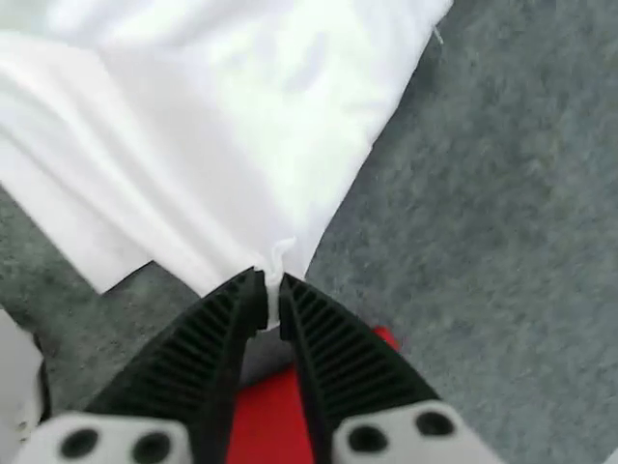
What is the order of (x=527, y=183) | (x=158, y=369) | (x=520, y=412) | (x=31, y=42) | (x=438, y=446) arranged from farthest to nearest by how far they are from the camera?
(x=520, y=412) → (x=527, y=183) → (x=31, y=42) → (x=158, y=369) → (x=438, y=446)

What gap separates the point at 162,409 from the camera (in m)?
0.082

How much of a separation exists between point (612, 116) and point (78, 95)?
285mm

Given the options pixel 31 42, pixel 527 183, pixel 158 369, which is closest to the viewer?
pixel 158 369

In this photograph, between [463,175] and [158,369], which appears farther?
[463,175]

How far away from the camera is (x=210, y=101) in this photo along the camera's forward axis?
0.603ft

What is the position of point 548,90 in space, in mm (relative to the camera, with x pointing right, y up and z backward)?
(135, 74, -241)

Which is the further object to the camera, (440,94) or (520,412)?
(520,412)

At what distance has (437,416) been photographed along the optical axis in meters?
0.077

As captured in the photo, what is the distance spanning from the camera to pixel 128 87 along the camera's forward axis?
179 millimetres

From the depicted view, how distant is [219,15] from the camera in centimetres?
18.1

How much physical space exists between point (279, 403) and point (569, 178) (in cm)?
21.4

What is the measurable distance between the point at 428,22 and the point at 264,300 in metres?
0.152

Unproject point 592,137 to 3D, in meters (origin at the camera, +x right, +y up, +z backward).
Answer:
(0.171, 0.052, -0.260)

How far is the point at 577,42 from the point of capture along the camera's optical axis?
0.237m

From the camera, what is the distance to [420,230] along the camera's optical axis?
247mm

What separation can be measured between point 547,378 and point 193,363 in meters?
0.306

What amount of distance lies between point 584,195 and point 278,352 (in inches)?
8.24

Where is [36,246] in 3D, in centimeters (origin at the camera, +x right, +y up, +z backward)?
(-11.7, -0.9, -19.4)

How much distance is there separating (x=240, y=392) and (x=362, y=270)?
95 mm

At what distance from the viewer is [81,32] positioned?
176 millimetres

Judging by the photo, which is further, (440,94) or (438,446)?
(440,94)

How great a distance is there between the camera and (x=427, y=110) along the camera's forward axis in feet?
0.741
